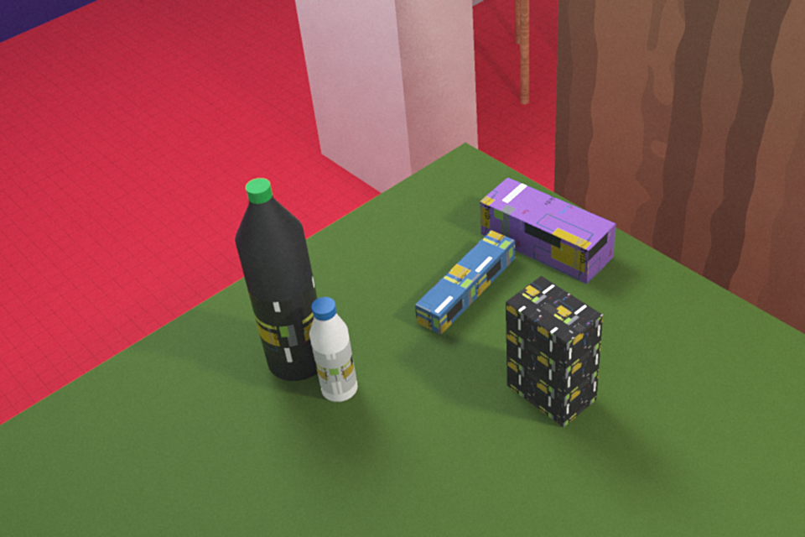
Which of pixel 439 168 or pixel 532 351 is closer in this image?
pixel 532 351

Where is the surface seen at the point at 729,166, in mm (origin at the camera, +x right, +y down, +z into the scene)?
(548, -171, 1646)

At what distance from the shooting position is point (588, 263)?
143.6cm

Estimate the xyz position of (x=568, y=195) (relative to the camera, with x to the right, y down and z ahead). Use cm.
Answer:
(34.0, -15.1, 202.1)

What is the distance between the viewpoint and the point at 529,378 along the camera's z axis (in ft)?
4.188

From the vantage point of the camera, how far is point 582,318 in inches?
46.92

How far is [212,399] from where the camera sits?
53.54 inches

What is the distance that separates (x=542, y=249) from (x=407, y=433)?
375 millimetres

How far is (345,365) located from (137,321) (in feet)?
4.698

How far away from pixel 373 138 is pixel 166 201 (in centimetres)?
67.9

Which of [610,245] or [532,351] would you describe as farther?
[610,245]

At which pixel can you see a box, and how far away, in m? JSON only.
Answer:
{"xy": [549, 229], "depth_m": 1.458}

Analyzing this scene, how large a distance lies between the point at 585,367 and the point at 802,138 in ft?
1.872

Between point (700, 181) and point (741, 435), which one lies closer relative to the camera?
point (741, 435)

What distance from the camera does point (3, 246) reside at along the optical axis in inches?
112.96

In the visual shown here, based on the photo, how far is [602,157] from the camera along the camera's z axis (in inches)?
74.03

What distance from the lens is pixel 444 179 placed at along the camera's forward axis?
5.506ft

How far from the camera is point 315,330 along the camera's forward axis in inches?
49.65
